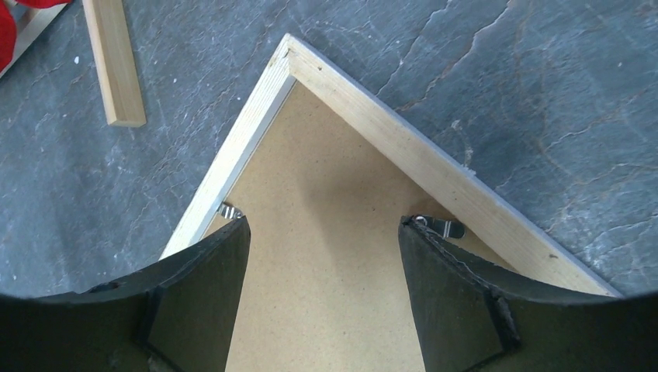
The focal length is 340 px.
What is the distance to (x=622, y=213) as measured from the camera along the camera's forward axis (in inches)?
4.89

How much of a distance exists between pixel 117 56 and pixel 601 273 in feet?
1.03

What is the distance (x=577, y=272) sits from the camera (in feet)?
0.42

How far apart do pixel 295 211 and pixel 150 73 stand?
0.17 m

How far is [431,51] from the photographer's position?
0.502 ft

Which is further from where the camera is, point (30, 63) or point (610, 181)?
point (30, 63)

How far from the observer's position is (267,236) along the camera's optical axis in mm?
196

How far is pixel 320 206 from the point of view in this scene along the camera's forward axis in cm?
17.8

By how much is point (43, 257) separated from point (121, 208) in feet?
0.54

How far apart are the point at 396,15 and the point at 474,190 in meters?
0.09

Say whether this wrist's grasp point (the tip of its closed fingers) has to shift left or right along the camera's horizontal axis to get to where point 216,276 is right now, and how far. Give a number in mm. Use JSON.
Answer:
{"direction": "left", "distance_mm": 33}

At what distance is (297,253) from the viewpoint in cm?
18.8

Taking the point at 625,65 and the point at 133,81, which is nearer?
the point at 625,65

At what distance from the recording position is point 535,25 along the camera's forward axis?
0.437ft

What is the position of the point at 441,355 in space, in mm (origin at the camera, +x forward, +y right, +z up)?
(97, 33, -49)

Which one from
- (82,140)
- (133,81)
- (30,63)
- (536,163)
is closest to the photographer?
(536,163)

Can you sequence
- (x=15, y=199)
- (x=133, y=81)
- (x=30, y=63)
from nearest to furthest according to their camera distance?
(x=133, y=81), (x=30, y=63), (x=15, y=199)

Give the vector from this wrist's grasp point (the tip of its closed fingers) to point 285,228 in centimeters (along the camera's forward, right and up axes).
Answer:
(4.0, -2.2, -0.6)

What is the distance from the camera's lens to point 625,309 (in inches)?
1.58

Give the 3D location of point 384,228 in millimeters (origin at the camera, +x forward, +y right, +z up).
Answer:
(164, 28, -20)

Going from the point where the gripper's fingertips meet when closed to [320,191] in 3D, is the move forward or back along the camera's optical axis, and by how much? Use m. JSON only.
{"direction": "forward", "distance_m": 0.028}

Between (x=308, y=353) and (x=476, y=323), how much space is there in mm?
140

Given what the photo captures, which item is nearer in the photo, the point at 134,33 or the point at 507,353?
the point at 507,353

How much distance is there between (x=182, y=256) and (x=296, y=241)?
93 millimetres

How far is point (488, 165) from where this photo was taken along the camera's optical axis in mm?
145

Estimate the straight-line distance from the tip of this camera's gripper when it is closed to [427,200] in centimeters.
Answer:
4.9

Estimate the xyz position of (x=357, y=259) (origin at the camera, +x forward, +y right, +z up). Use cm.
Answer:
(17.3, 1.5, -3.7)
